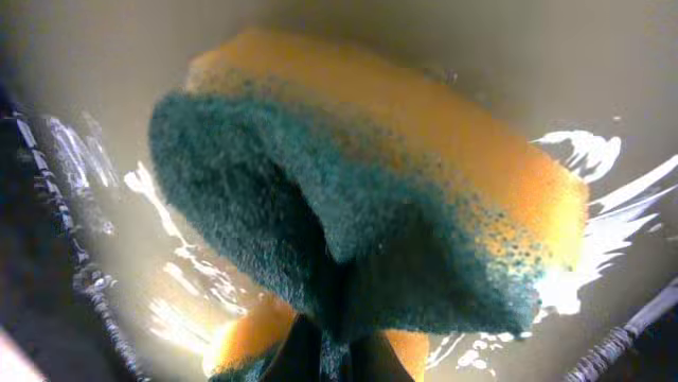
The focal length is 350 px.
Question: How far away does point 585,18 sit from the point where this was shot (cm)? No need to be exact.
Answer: around 6 cm

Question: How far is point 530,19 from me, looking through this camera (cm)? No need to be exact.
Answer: around 6 cm

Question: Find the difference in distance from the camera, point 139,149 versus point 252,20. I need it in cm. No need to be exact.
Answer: around 3 cm

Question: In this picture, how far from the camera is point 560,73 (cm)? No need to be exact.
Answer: around 7 cm

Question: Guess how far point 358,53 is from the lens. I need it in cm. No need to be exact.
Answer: around 7 cm

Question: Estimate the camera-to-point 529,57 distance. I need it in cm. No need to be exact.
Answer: around 7 cm

